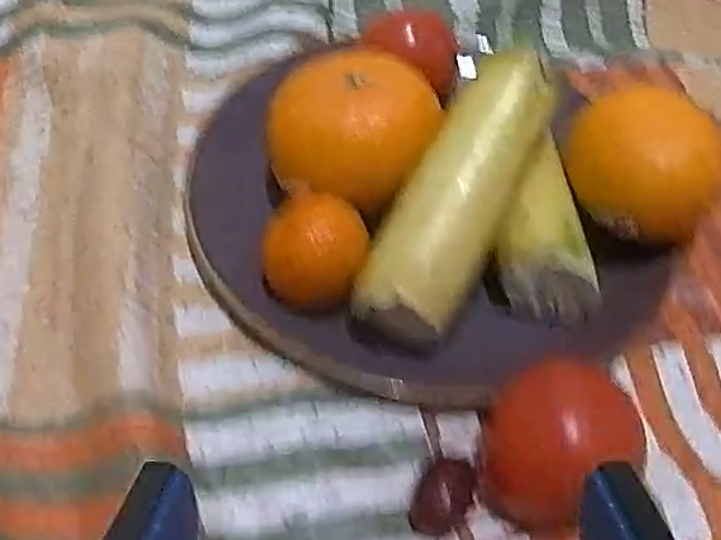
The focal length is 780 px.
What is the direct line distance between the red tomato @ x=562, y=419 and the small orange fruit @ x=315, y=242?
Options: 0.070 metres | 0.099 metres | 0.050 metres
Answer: 0.099 metres
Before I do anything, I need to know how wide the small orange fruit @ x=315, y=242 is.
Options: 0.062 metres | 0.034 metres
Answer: 0.034 metres
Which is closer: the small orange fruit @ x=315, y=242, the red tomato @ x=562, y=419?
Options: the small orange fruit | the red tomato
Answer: the red tomato
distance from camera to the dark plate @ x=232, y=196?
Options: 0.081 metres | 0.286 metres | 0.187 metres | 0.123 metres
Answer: 0.286 metres
